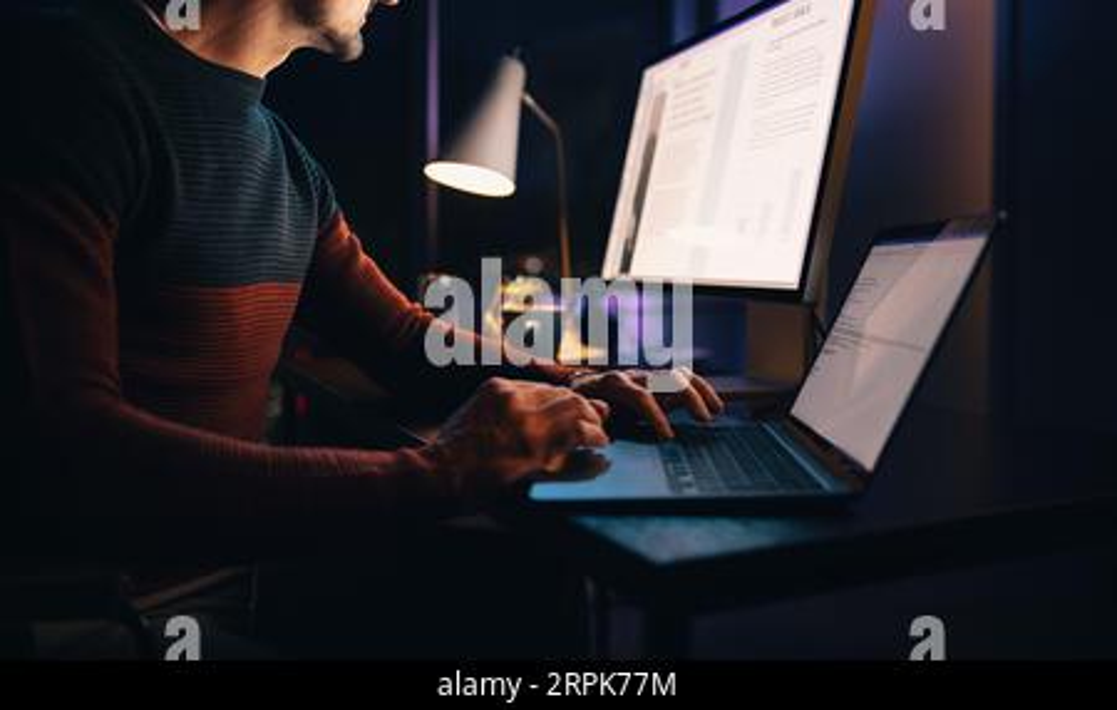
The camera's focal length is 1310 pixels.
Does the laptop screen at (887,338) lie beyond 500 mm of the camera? yes
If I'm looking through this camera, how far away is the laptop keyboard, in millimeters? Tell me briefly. The camera depth at the laptop keyboard is 930 mm.
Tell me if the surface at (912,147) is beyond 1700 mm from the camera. no
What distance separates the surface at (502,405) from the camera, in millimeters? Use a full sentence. Looking through the camera, the surface at (502,405) is about 915 mm away.
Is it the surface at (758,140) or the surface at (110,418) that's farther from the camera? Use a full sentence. As for the surface at (758,140) and the surface at (110,418), the farther away is the surface at (758,140).
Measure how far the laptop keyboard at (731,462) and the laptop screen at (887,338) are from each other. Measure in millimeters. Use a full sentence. The straight-line distance between the laptop keyboard at (731,462) and the laptop screen at (887,338) is 148 mm.
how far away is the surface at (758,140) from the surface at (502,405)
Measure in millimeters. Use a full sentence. As the crow flies, the surface at (502,405) to the surface at (758,140) is 508 mm.
